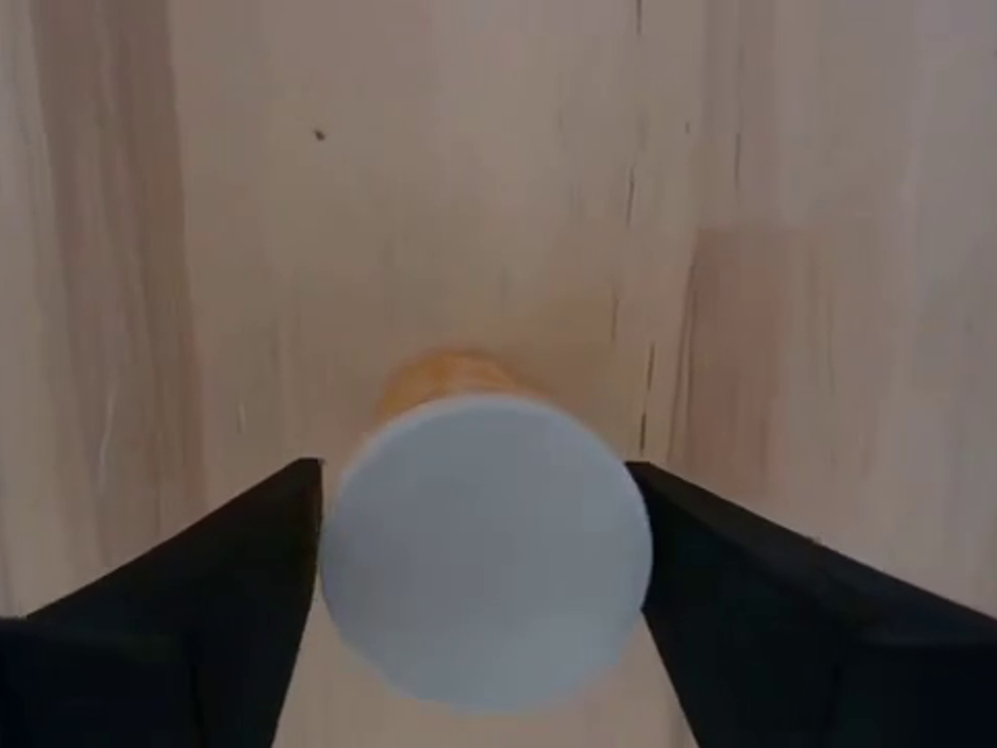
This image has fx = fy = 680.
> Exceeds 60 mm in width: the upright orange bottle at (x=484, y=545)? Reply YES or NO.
NO.
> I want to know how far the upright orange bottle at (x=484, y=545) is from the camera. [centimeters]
Approximately 9 cm.
